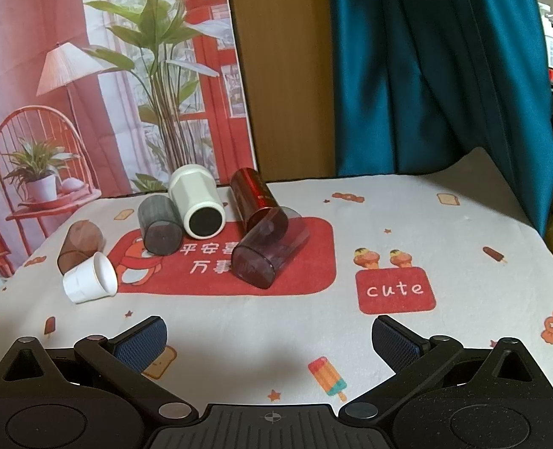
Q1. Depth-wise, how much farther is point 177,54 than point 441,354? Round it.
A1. around 24 inches

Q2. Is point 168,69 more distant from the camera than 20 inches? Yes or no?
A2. yes

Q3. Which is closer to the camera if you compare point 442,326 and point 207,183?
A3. point 442,326

